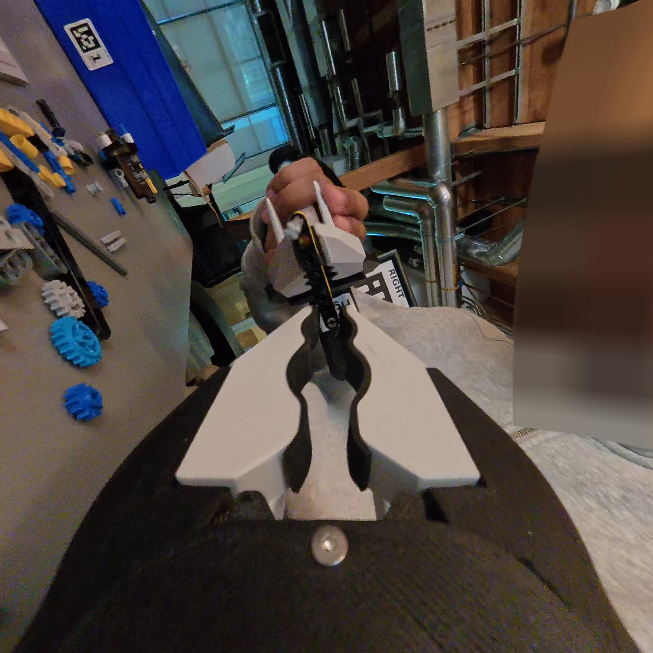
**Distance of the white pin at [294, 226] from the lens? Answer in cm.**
13.6 centimeters

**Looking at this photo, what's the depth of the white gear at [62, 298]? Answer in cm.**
13.2 centimeters

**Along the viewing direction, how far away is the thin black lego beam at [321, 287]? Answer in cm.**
15.0 centimeters

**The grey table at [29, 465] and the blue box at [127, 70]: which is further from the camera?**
the blue box

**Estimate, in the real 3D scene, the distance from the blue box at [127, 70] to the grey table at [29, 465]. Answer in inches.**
19.7 inches

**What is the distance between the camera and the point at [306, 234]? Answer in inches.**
5.5 inches

